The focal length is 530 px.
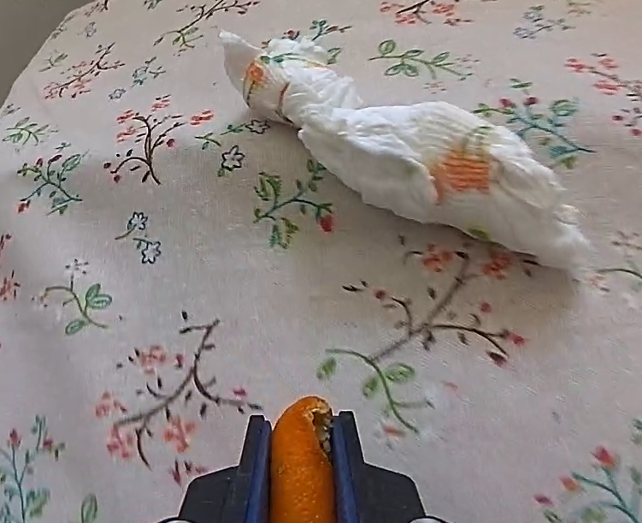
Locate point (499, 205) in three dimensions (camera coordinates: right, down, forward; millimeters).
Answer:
(51, -17, 145)

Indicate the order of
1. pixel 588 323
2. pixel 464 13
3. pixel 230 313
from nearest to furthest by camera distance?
pixel 588 323 < pixel 230 313 < pixel 464 13

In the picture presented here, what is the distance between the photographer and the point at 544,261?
5.97 inches

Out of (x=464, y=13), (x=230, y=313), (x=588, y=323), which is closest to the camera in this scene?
(x=588, y=323)

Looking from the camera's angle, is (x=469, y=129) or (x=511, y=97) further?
(x=511, y=97)

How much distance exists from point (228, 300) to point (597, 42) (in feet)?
0.638

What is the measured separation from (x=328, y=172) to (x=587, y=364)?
105 millimetres

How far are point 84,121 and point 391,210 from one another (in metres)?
0.166

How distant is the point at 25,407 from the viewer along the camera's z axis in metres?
0.171

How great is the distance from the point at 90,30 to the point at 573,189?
31.9cm

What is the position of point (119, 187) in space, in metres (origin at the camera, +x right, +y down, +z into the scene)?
(-0.081, -0.031, 0.202)

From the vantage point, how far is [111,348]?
0.568 ft

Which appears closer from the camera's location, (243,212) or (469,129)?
(469,129)

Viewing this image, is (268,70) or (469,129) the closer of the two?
(469,129)

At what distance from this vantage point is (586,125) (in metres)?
0.167

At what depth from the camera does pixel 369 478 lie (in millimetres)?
91

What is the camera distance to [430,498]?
12.9 cm

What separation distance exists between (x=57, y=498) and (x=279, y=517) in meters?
0.102

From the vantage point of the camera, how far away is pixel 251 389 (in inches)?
6.20

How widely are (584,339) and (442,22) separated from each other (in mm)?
154

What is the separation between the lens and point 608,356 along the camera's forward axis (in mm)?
138

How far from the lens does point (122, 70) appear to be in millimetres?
266

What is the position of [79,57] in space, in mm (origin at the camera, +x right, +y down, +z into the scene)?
(-153, -134, 298)
